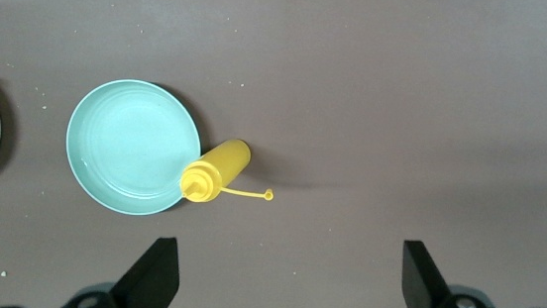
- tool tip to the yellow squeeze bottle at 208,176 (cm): 26.9
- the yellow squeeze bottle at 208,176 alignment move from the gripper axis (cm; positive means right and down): -10.6, 4.0
